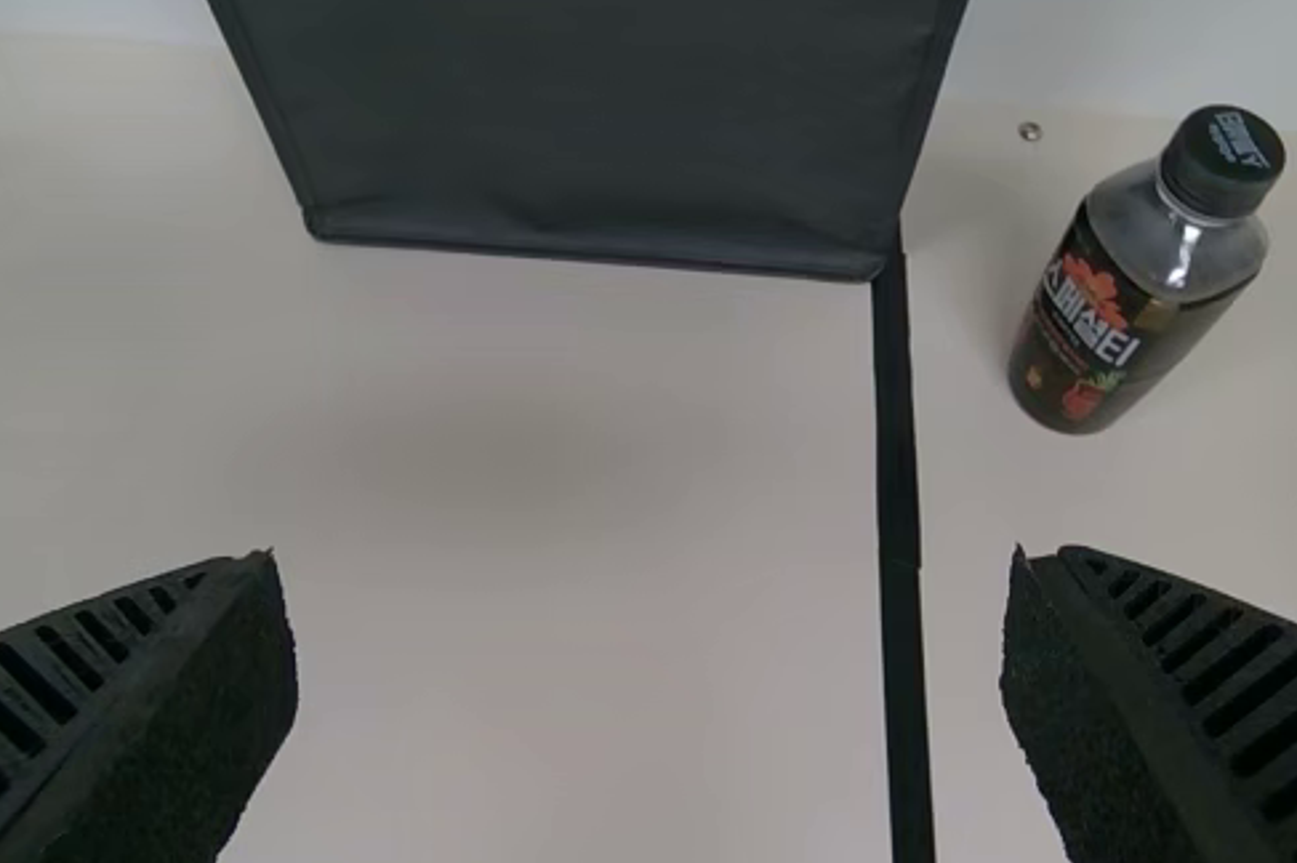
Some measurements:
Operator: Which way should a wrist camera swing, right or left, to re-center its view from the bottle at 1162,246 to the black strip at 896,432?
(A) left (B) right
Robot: (A) left
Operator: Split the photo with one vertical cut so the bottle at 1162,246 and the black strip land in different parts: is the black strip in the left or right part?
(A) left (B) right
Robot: (A) left
